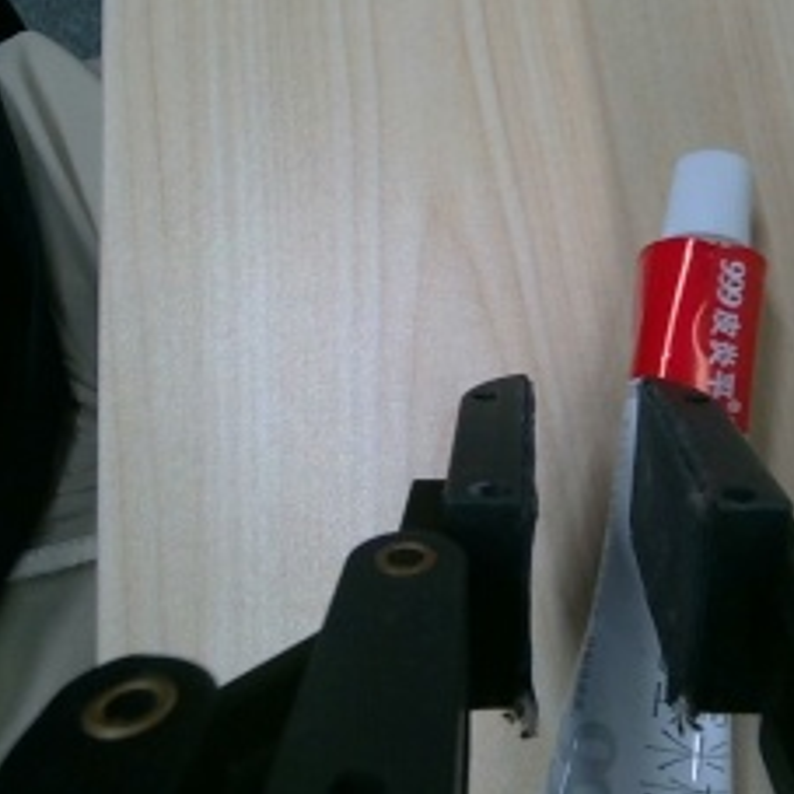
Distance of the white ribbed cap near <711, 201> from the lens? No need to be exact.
13 centimetres.
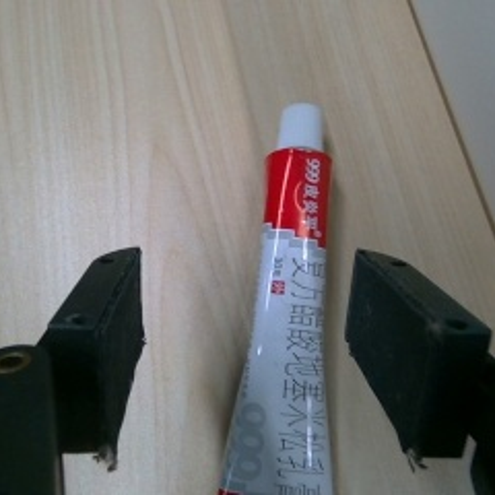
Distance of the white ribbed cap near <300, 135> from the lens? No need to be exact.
14 centimetres.
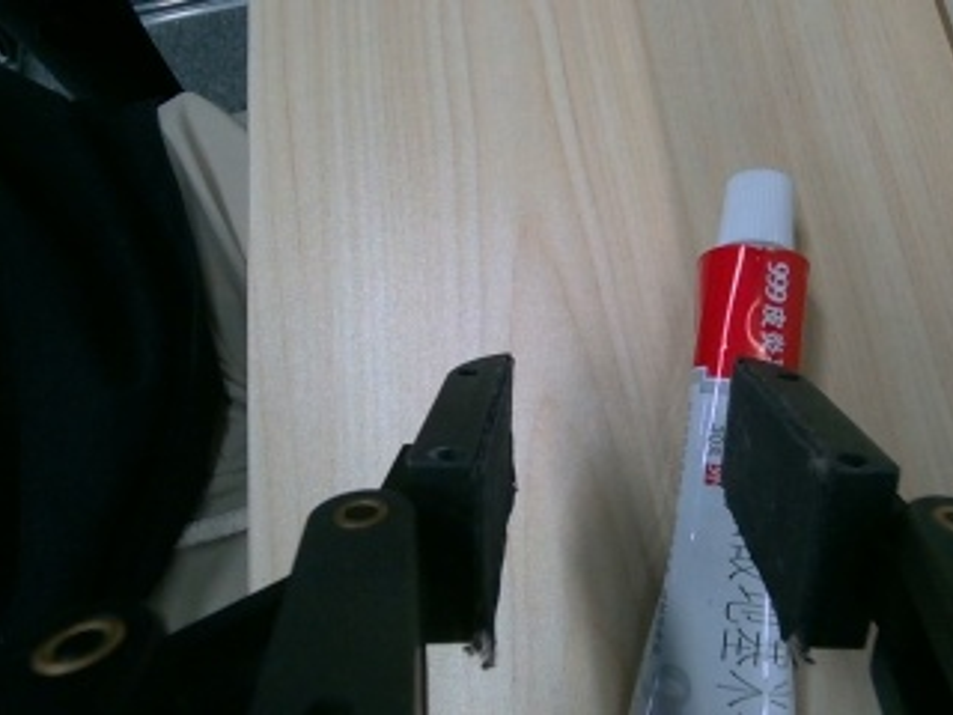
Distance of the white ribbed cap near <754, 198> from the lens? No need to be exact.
13 centimetres.
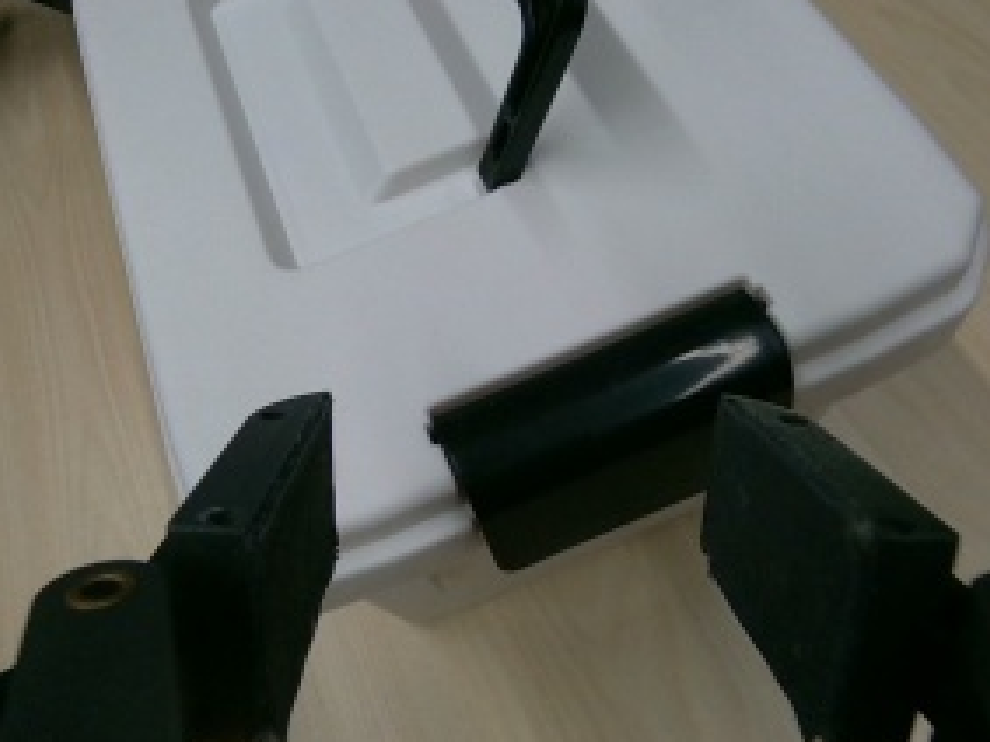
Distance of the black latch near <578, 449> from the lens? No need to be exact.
14 centimetres.
